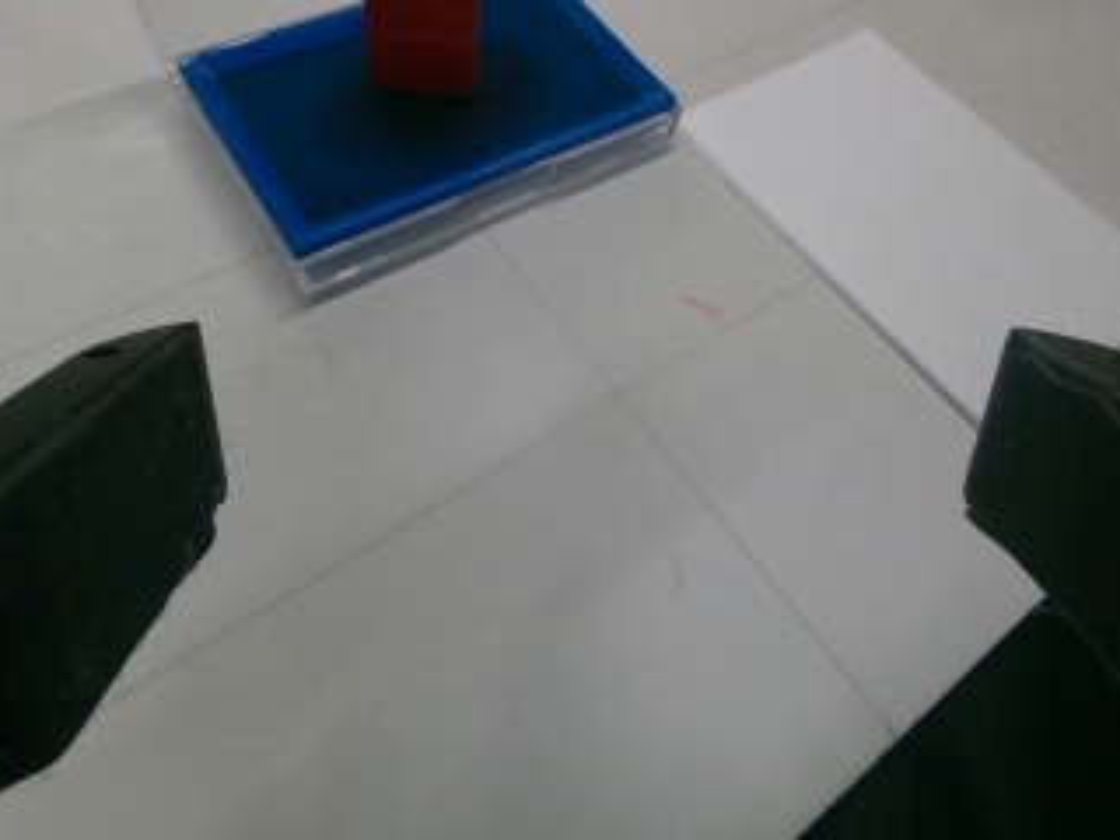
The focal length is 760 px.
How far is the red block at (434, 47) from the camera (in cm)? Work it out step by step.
True span ≈ 3.2 cm
Opposite edges: (369, 47), (477, 47)
Span in the image = 477 - 369 = 108 px
Depth = focal length · true span / span in the image = 760 · 3.2 / 108 = 22.5 cm
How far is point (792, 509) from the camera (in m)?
0.199
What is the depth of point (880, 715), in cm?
17.8
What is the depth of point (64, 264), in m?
0.207
